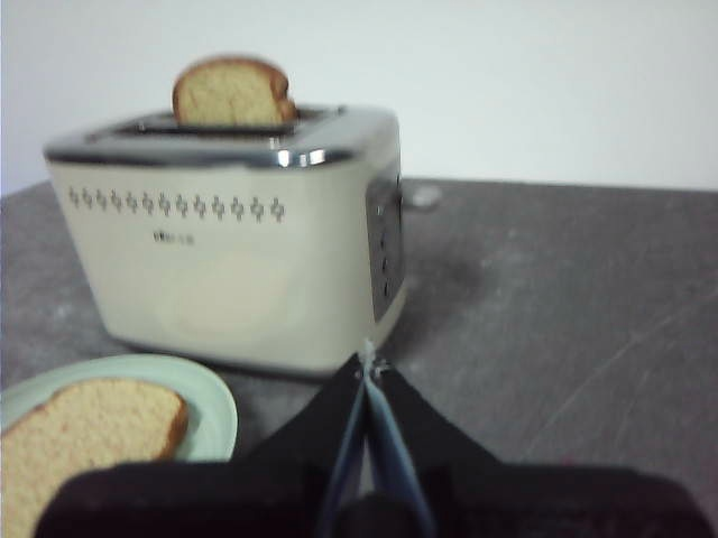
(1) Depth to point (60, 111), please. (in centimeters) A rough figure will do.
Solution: 90
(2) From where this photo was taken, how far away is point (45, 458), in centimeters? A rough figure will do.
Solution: 30
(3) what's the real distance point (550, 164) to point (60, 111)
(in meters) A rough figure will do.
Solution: 0.84
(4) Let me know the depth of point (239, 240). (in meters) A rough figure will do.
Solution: 0.32
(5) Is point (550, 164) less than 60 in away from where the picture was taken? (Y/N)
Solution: Y
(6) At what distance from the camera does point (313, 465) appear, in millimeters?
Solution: 67
